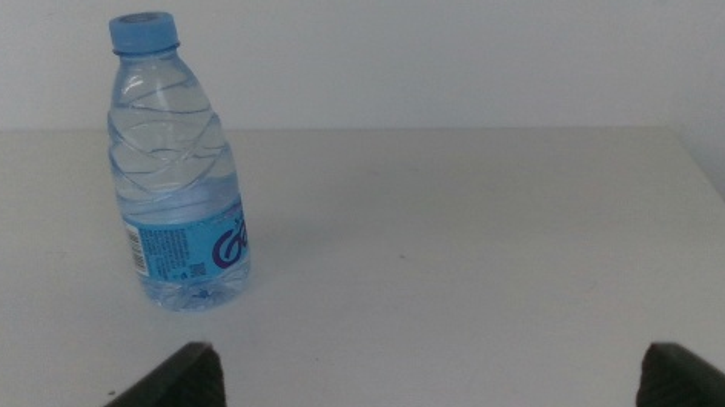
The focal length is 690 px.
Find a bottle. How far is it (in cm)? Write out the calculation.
Pixel: (178, 165)
Edge pixels: (144, 13), (199, 307)
Span in the image = sqrt((199 - 144)^2 + (307 - 13)^2) = 299 px
Real span ≈ 16.5 cm
Distance from the camera = focal length * real span / span in the image = 690 * 16.5 / 299 = 38.1 cm
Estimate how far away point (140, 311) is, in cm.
40.9
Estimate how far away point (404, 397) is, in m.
0.339
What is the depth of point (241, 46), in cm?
62.4
